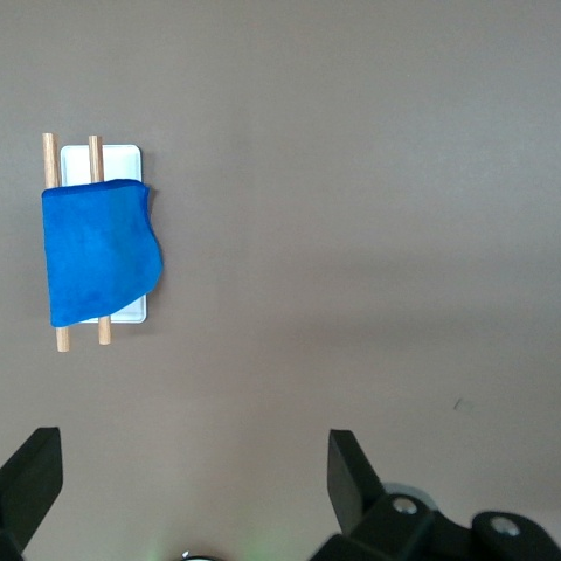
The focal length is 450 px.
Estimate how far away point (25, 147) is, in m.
0.611
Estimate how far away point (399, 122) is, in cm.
59.2
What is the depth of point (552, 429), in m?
0.653
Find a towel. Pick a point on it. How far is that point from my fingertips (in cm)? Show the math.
Where the fingertips would meet: pixel (194, 456), depth ≈ 16.4 cm
Towel: pixel (104, 263), depth ≈ 51.9 cm
Forward = object depth − fingertip depth = 51.9 − 16.4 = 35.5 cm
Right of the fingertips ≈ -12.6 cm
Down from the fingertips ≈ -8.7 cm
Straight-line distance = √(forward² + right² + down²) = √(35.5² + (-12.6)² + (-8.7)²) = 38.7 cm
